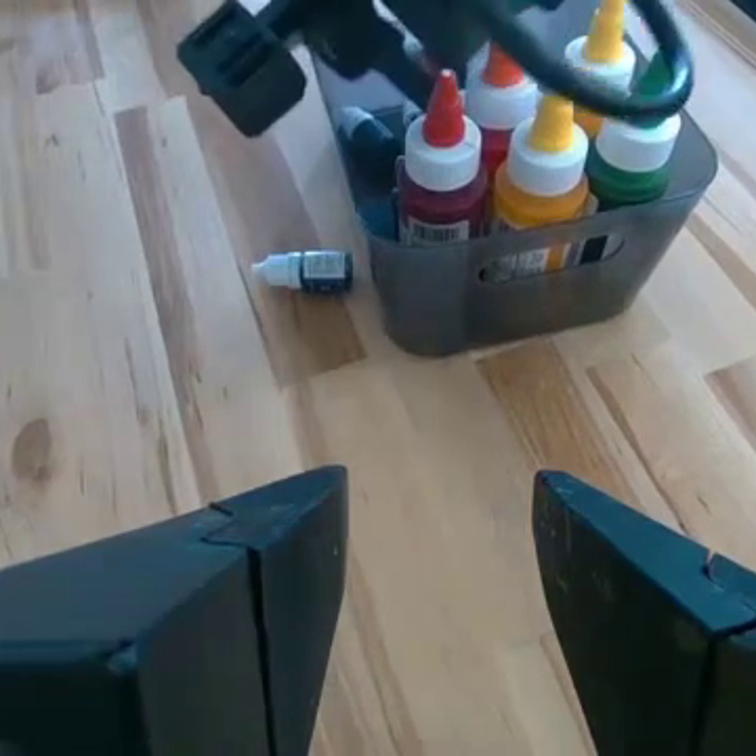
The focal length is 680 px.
The end effector points straight at the grey bin at <540, 263> after shifting 5 cm to the right and 1 cm up.
Projected onto the approach axis, the distance from the fingertips to the grey bin at <540, 263> comes to 16 cm.
